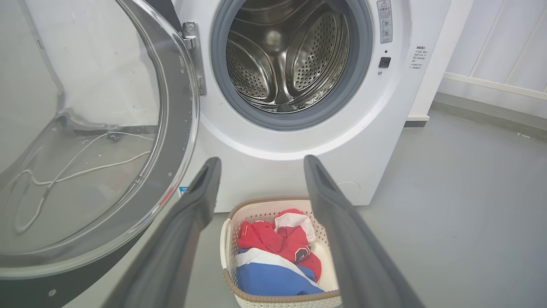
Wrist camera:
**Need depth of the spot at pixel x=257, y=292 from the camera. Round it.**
41cm

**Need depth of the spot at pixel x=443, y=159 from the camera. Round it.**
100cm

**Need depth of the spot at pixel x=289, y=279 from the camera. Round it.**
42cm

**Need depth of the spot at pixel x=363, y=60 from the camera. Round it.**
46cm

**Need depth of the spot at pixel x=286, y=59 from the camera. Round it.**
82cm

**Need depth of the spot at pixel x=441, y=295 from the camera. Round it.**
51cm

